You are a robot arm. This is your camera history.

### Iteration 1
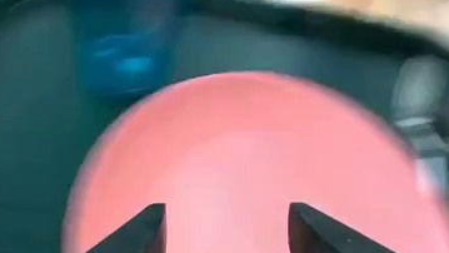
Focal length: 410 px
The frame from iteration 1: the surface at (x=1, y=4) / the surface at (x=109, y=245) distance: 273 millimetres

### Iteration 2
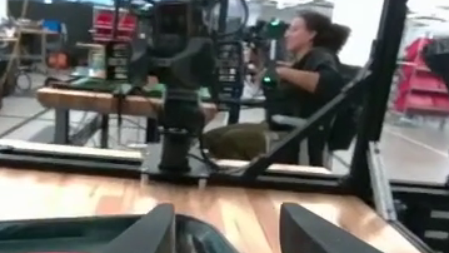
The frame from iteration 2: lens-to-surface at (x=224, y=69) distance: 540 millimetres
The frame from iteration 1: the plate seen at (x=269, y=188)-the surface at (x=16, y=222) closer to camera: the surface at (x=16, y=222)
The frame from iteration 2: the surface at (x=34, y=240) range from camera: 463 millimetres
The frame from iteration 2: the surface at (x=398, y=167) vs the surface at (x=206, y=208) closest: the surface at (x=206, y=208)
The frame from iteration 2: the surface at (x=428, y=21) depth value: 5061 millimetres
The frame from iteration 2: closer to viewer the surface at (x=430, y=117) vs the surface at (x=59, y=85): the surface at (x=59, y=85)
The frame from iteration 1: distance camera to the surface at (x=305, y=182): 271 millimetres
